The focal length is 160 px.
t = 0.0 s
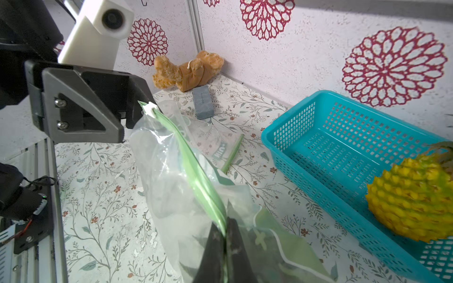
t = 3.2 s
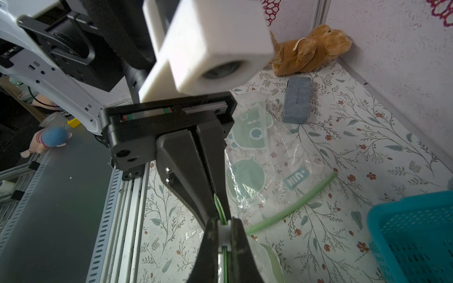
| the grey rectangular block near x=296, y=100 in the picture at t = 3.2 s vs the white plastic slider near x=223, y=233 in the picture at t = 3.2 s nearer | the white plastic slider |
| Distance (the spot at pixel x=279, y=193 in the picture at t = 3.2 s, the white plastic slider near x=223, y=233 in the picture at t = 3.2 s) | 33.0 centimeters |
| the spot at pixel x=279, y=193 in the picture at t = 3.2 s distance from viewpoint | 38.2 centimeters |
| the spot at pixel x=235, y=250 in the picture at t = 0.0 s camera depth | 6.9 centimeters |
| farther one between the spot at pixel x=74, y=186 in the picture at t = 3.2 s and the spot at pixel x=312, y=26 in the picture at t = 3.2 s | the spot at pixel x=312, y=26 in the picture at t = 3.2 s |
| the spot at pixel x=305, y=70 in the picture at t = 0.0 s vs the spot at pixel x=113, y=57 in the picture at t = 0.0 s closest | the spot at pixel x=113, y=57 in the picture at t = 0.0 s |
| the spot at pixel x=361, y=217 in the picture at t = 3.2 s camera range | 32.2 centimeters |
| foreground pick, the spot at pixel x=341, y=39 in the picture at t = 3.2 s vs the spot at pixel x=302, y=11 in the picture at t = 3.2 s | the spot at pixel x=341, y=39 in the picture at t = 3.2 s |
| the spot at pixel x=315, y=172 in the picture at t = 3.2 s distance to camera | 38.8 centimeters |
